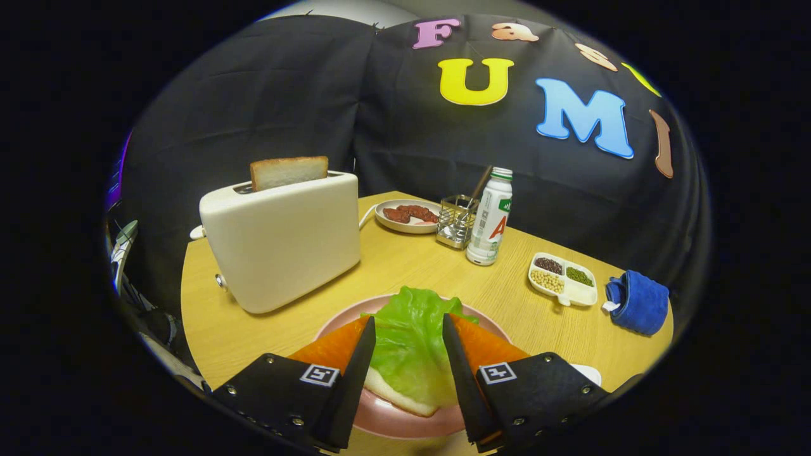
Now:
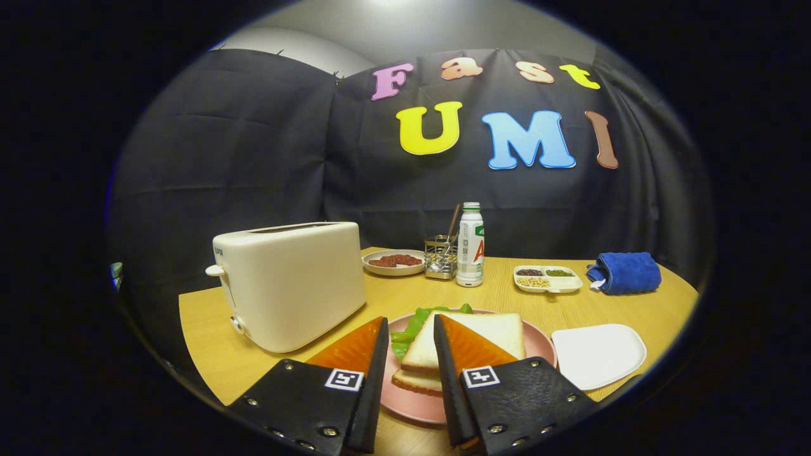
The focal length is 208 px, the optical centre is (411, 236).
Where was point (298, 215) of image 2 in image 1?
[326, 151]
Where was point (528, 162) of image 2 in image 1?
[582, 138]
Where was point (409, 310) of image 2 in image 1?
[401, 280]
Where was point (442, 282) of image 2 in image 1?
[451, 251]
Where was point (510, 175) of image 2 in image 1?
[559, 146]
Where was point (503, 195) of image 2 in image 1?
[546, 165]
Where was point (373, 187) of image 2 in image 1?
[407, 132]
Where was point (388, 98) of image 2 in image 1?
[431, 48]
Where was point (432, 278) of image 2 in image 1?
[441, 244]
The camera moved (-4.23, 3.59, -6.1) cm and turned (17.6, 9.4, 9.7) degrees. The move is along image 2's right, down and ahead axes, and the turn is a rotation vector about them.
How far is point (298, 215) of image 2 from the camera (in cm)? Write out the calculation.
Same point in image 1: (326, 151)
Lens distortion: too large to triangulate
Depth ≈ 99.3 cm
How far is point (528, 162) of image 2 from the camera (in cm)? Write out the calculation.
Same point in image 1: (582, 138)
Lens distortion: too large to triangulate
Depth ≈ 66.9 cm
